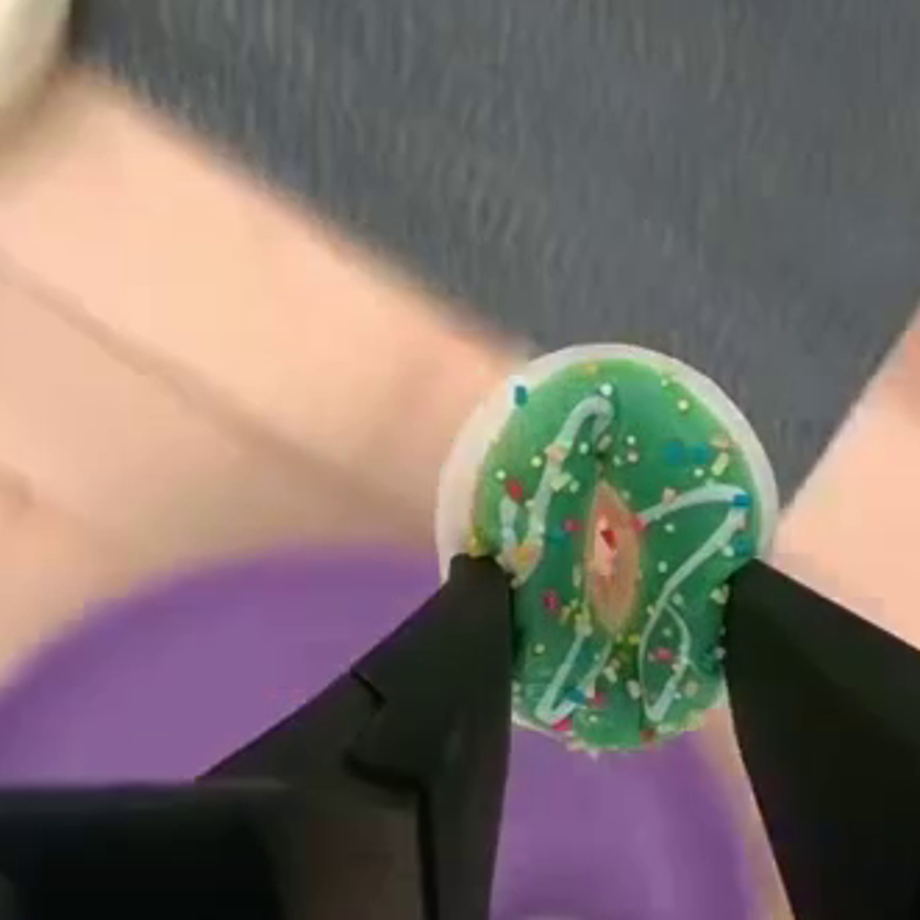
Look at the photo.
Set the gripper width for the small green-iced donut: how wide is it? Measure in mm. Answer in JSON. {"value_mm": 35}
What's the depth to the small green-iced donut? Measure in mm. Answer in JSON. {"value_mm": 103}
